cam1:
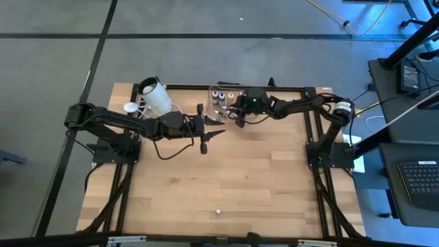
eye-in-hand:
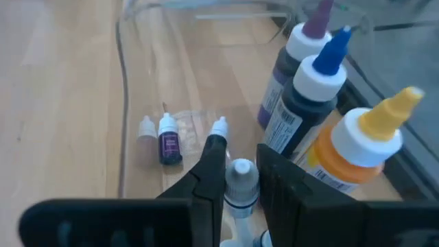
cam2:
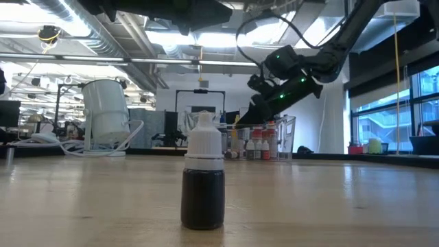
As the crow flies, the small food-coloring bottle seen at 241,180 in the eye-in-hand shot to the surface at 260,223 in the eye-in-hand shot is ninety-seven millimetres.
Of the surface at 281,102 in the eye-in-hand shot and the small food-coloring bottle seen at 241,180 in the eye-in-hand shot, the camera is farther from the surface at 281,102 in the eye-in-hand shot.
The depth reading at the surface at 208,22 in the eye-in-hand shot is three hundred thirty-three millimetres.
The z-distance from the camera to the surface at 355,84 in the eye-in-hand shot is two hundred fifty millimetres.
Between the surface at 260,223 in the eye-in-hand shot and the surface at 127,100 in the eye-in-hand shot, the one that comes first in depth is the surface at 260,223 in the eye-in-hand shot.
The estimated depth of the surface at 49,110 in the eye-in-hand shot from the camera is two hundred sixteen millimetres.
